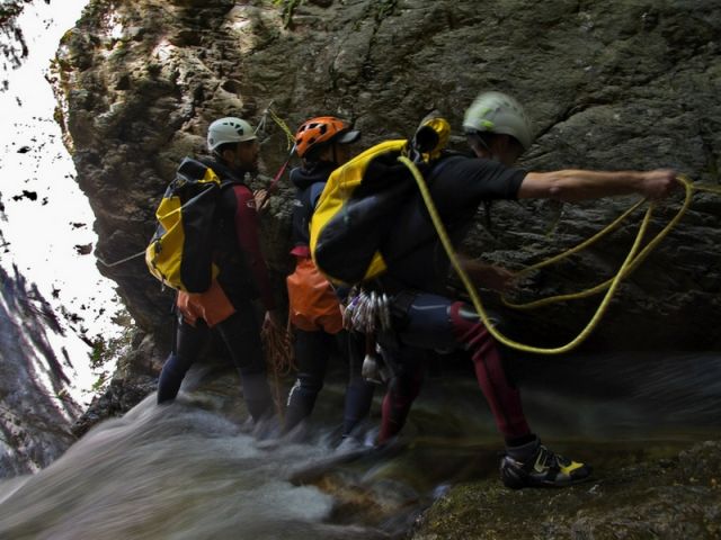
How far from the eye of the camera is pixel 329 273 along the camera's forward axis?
10.9 feet

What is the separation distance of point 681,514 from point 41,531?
4176 millimetres

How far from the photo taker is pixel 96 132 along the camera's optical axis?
6723 mm

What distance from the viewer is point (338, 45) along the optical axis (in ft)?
18.6

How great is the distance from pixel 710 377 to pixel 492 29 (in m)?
3.05

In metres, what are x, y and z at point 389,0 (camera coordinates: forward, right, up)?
(5.50, 0.25, 2.39)

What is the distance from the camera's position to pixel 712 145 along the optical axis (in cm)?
396

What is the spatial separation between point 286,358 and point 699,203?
3.58 m

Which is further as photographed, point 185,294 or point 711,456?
point 185,294

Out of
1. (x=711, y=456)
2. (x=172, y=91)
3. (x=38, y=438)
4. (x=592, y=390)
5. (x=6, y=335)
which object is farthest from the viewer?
(x=6, y=335)

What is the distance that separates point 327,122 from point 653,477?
9.84 ft

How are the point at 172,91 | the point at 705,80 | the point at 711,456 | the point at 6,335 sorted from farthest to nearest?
the point at 6,335
the point at 172,91
the point at 705,80
the point at 711,456

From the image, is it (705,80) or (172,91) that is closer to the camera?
(705,80)

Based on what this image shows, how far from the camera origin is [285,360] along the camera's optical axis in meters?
5.81

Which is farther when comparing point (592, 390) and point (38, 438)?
point (38, 438)

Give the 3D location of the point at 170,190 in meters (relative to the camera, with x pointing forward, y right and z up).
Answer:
(4.90, -1.50, 0.63)

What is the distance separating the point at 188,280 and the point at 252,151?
1240 millimetres

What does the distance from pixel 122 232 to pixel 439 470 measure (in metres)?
4.97

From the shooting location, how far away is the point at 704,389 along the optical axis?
13.9 feet

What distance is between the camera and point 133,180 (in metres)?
6.77

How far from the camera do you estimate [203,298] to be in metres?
5.12

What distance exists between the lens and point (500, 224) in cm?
477

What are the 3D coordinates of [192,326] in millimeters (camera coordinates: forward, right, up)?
(5535, -1504, -508)
